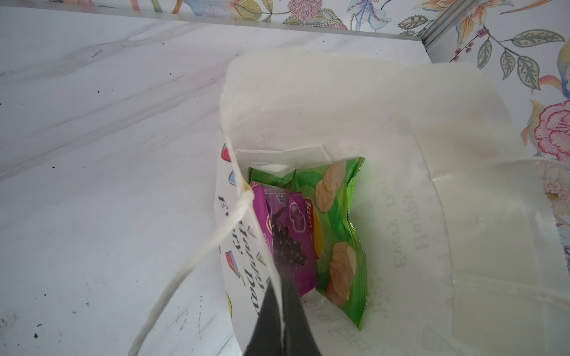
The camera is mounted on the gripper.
**Is point (500, 145) further away from the camera than the green chip bag near (342, 234)?
A: No
B: Yes**
A

**Check which of the marble table near (107, 154) and point (259, 328) is farther from the camera.
A: the marble table near (107, 154)
B: point (259, 328)**
A

**Is it point (153, 152) or point (136, 255) that's closer to the camera?
A: point (153, 152)
B: point (136, 255)**
B

